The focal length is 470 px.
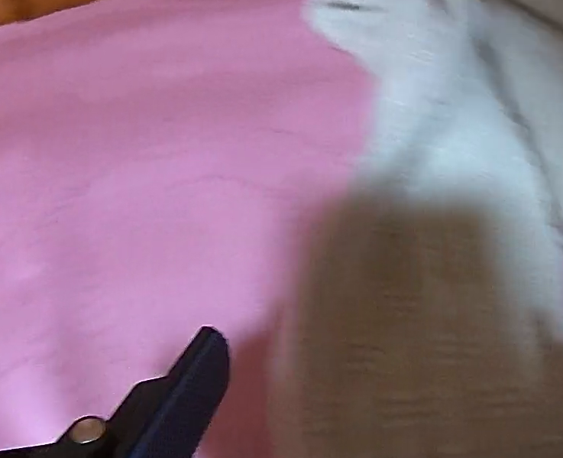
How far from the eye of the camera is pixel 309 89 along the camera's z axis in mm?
300

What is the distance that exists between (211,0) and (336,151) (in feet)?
0.96

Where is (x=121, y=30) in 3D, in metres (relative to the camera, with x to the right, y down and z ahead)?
(-0.167, -0.185, 0.416)

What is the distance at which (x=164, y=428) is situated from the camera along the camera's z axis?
0.09 metres

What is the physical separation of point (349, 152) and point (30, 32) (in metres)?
0.45

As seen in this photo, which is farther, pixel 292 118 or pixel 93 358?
pixel 292 118

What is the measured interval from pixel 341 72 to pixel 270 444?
0.24 meters

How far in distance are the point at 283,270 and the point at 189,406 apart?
0.12 meters

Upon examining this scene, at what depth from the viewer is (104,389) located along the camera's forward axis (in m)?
0.19

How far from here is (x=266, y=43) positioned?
0.35m

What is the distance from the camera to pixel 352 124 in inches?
10.60

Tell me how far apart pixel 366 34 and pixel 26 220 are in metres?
0.26

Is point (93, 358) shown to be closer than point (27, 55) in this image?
Yes

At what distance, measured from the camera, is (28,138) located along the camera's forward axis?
0.32 m

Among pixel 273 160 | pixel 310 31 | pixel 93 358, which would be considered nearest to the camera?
pixel 93 358

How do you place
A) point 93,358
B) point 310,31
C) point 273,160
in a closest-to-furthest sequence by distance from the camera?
point 93,358, point 273,160, point 310,31

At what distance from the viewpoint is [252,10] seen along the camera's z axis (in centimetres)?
39.6

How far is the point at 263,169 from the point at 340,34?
141 mm

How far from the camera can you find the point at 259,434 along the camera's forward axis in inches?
6.61

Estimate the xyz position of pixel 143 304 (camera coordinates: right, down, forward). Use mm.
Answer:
(-66, 35, 216)

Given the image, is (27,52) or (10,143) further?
(27,52)

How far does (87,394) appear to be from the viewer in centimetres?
18.9

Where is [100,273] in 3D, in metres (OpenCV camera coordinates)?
(-0.095, 0.023, 0.231)
